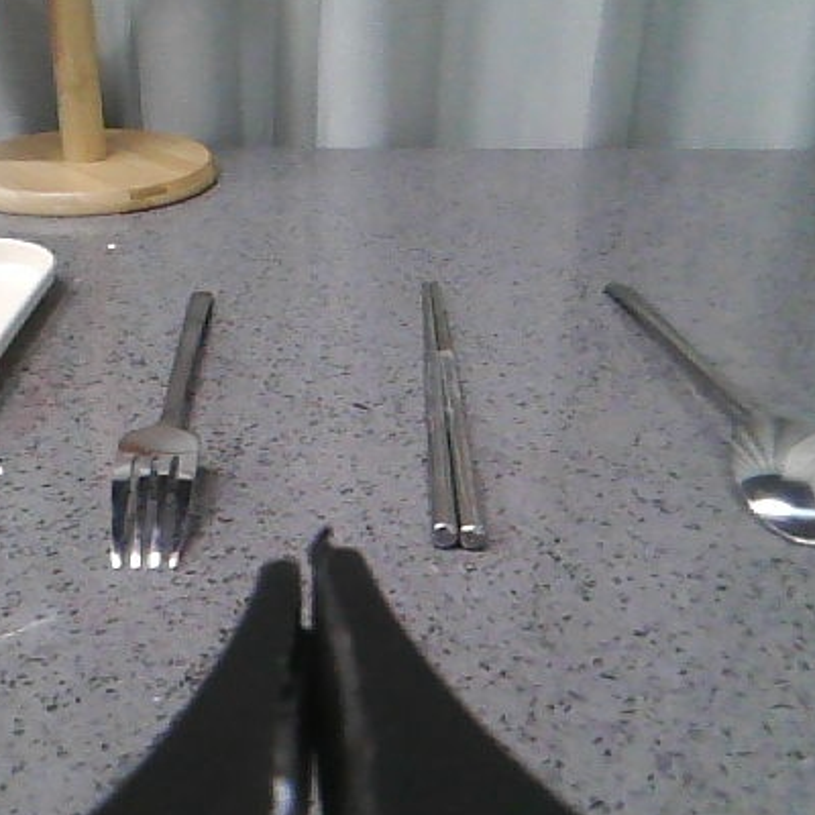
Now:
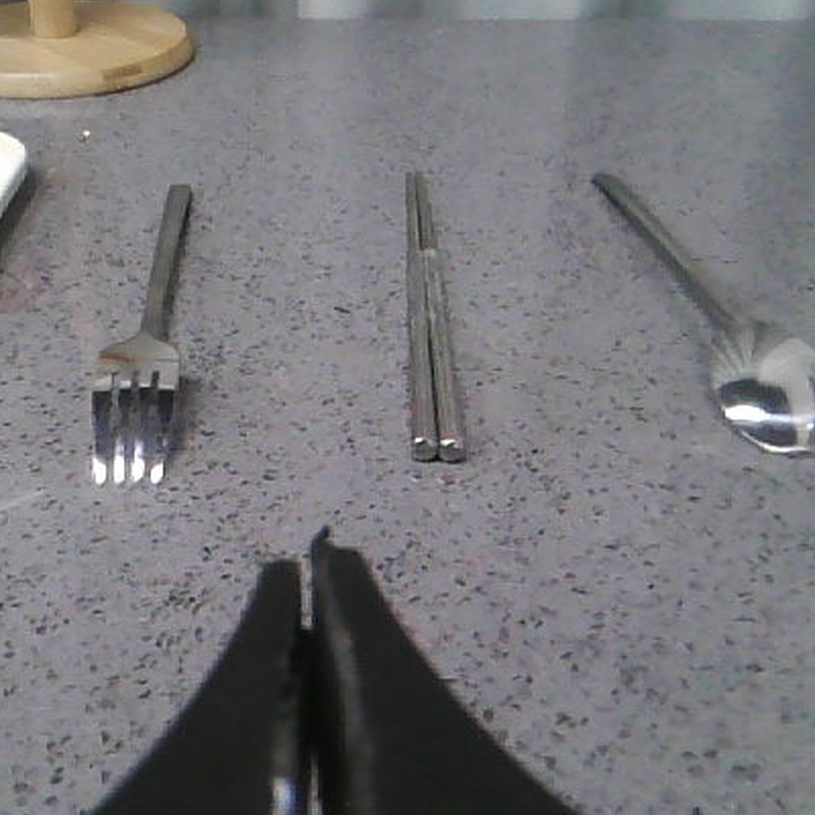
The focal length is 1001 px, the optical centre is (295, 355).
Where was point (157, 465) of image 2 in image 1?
[175, 550]
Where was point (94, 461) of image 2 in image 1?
[111, 546]
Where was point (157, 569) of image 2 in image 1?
[173, 650]
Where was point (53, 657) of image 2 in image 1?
[64, 734]
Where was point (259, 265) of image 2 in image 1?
[278, 365]
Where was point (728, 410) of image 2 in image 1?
[753, 503]
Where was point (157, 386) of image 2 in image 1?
[176, 474]
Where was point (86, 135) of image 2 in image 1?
[112, 248]
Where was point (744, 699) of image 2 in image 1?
[787, 786]
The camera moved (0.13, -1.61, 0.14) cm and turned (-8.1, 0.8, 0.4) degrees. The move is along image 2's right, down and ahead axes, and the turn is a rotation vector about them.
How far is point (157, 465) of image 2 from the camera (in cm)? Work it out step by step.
Same point in image 1: (175, 550)
Lens distortion: small
Without the rotation = (175, 550) rotated by (8.1, -0.8, -0.4) degrees = (164, 407)
Disparity in y = 407 − 465 = -58 px
Pixels from centre = 407 − 355 = 52 px
Depth = (focal length × move down − pixels from centre × move ahead) / disparity = (1001 × (-1.61) − 52 × 0.14) / (-58) = (-1611.61 − 7.28) / (-58) = -1618.89 / (-58) = 27.9 cm
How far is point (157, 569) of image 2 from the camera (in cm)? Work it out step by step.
Same point in image 1: (173, 650)
Lens distortion: small
Without the rotation = (173, 650) rotated by (8.1, -0.8, -0.4) degrees = (164, 503)
Disparity in y = 503 − 569 = -66 px
Pixels from centre = 503 − 355 = 148 px
Depth = (focal length × move down − pixels from centre × move ahead) / disparity = (1001 × (-1.61) − 148 × 0.14) / (-66) = (-1611.61 − 20.72) / (-66) = -1632.33 / (-66) = 24.7 cm
